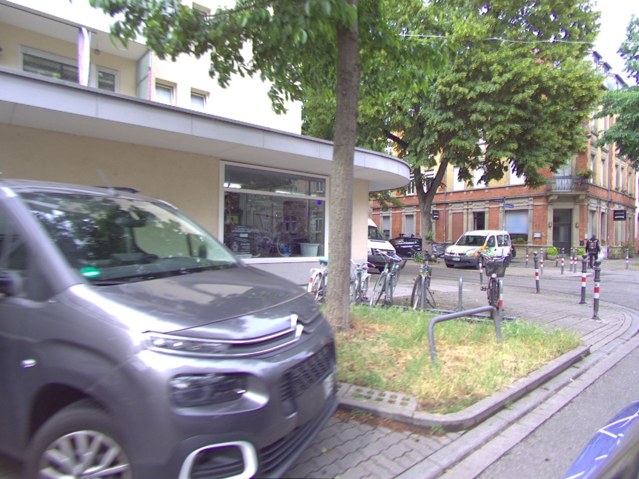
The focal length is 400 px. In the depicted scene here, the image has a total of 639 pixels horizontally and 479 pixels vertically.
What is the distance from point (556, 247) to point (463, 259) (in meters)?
13.0

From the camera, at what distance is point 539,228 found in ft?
92.4

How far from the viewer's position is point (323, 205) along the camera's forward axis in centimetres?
1126

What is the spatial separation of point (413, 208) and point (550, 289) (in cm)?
2616

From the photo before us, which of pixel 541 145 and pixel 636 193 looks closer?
pixel 541 145

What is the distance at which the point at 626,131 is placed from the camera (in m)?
22.2

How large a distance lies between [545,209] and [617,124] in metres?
6.73

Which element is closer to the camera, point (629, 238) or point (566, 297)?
point (566, 297)

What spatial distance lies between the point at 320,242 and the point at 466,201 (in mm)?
24586

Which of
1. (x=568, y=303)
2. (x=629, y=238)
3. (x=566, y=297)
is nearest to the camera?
(x=568, y=303)

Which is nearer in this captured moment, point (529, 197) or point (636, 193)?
point (529, 197)

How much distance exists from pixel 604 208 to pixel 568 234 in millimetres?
3402

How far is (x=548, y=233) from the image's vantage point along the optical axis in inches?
1094

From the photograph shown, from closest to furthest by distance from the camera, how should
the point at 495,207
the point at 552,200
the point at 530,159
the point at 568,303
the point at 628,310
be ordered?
the point at 628,310, the point at 568,303, the point at 530,159, the point at 552,200, the point at 495,207

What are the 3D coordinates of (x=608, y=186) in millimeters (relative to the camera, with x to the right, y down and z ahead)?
(21015, -3769, 30467)

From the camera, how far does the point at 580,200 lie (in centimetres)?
2735

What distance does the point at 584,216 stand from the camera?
89.9 ft

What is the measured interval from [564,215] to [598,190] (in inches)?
108

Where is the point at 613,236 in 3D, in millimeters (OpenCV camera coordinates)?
(22010, -198, 31373)

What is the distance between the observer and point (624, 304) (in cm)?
903

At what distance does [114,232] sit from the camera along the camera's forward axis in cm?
384

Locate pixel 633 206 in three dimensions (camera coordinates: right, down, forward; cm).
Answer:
(2661, -273, 3565)

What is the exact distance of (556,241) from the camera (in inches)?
1099
